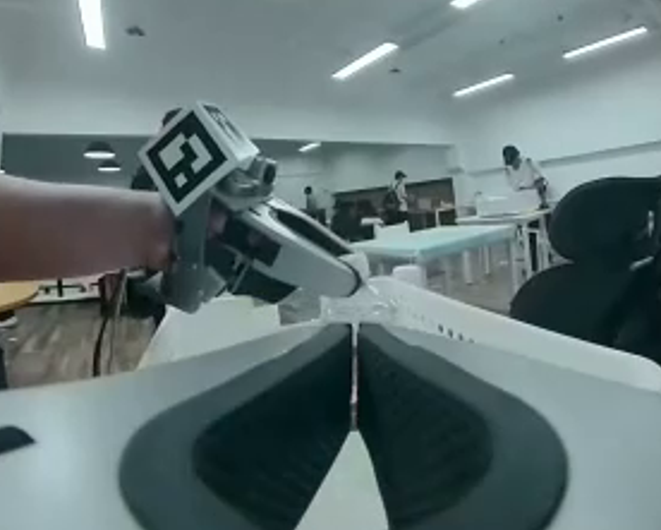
Q1. From the camera's point of view, how much farther is pixel <338, 13> than pixel <147, 159>? (Unit: m) Answer in JSON.
A1. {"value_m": 3.71}

Q2. Which is farther away in this picture, pixel <262, 121> or pixel <73, 346>? Answer in JSON.
A2. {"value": "pixel <262, 121>"}

Q3. how far apart pixel <338, 13> and pixel <147, 159>
(Unit: m) Answer in JSON.
A3. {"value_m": 4.90}

Q4. Which is at a greater distance from the camera, pixel <348, 149> or pixel <63, 310>? Answer in JSON.
A4. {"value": "pixel <348, 149>"}

Q5. What depth does the camera see pixel <89, 94> at? (Unit: m) Answer in JSON.
A5. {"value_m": 4.11}

Q6. Calculate the distance from pixel <89, 94> to pixel <348, 149>. (Unit: m) Answer in JSON.
A6. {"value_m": 3.95}

